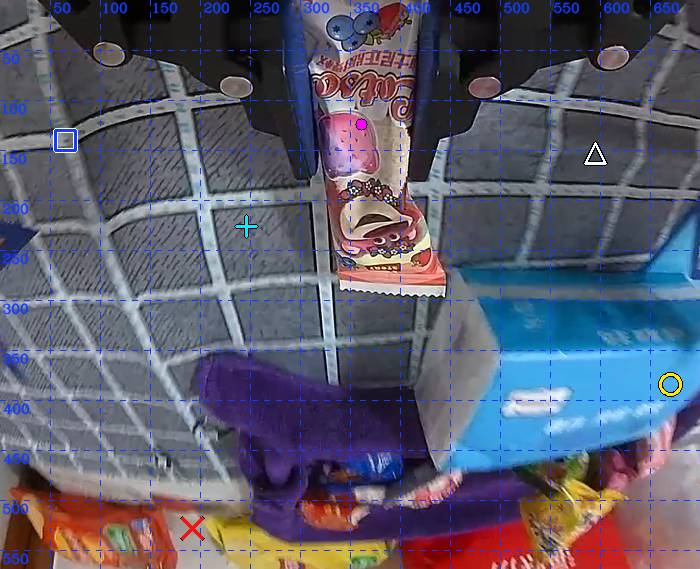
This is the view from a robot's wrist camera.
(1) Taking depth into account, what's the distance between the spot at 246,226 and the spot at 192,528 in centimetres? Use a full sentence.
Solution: A string stretched from the spot at 246,226 to the spot at 192,528 would measure 41.2 cm.
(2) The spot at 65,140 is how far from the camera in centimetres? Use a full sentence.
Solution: The depth of the spot at 65,140 is 11.3 cm.
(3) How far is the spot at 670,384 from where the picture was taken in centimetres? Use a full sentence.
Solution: Measured from the camera, the spot at 670,384 is 15.6 cm away.
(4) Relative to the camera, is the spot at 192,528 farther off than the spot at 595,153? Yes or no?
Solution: yes
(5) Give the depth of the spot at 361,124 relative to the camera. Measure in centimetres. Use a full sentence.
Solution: From the viewpoint of this photo, the spot at 361,124 is 9.7 cm away.
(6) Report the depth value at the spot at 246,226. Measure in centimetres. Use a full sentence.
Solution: From the viewpoint of this photo, the spot at 246,226 is 15.1 cm away.
